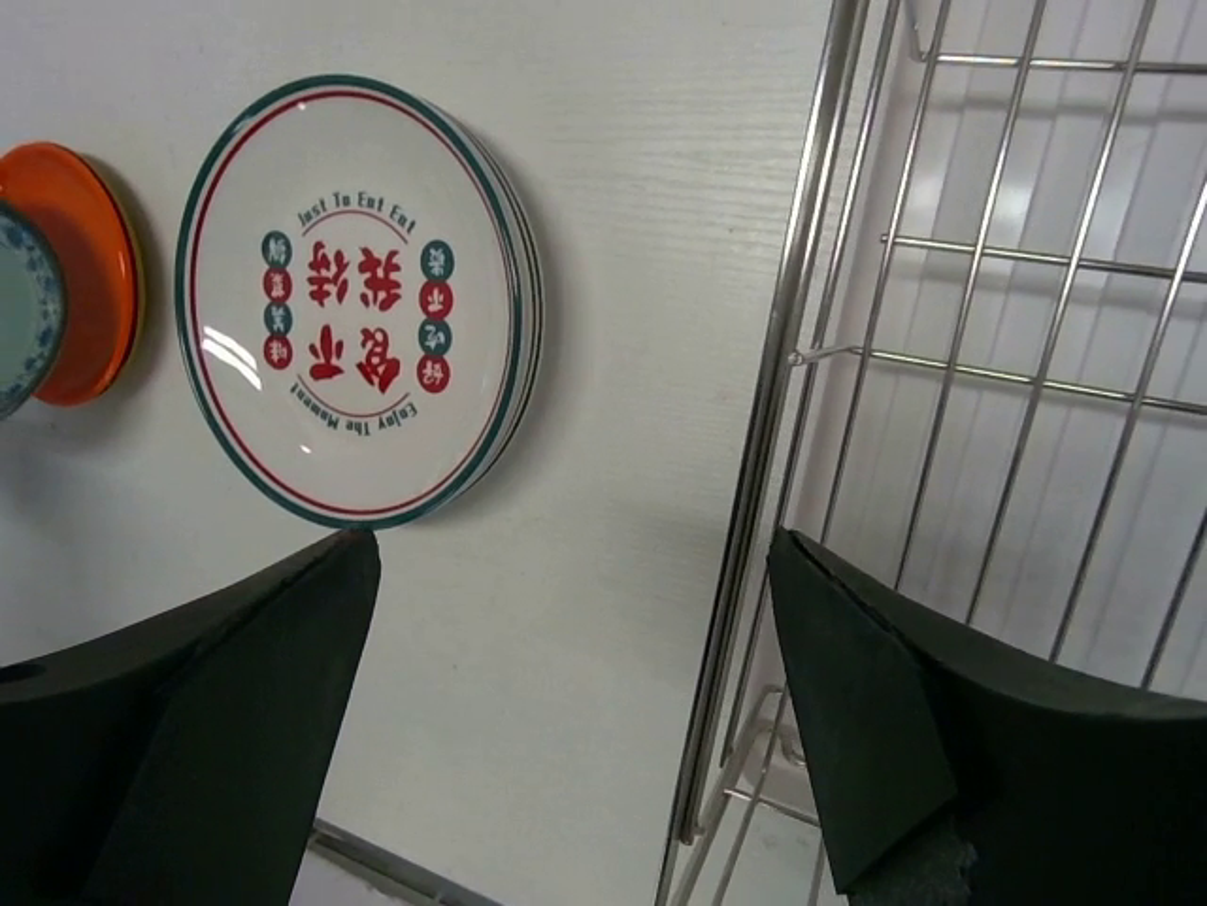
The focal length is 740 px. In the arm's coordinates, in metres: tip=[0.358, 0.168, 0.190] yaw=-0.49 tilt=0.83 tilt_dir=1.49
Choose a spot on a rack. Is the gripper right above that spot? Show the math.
Rack: pixel (1000, 216)
Spot straight below the gripper: (756, 452)
Gap right in the image ~ 0.083 m
Gap up in the image ~ 0.087 m
Image right, in the arm's axes = (cos(yaw), sin(yaw)) = (cos(-0.49), sin(-0.49)) = (0.882, -0.471)
Image up, in the arm's axes = (-sin(yaw), cos(yaw)) = (0.471, 0.882)
Move = gap right * image right + gap up * image up = 0.083 * (0.882, -0.471) + 0.087 * (0.471, 0.882) = (0.114, 0.038) m
Target = tip + move = (0.358, 0.168) + (0.114, 0.038) = (0.472, 0.206) m
Distance to move = sqrt(0.114**2 + 0.038**2) = 0.120 m
Lined up (within 0.02 m)? 0.120 >= 0.02, so no
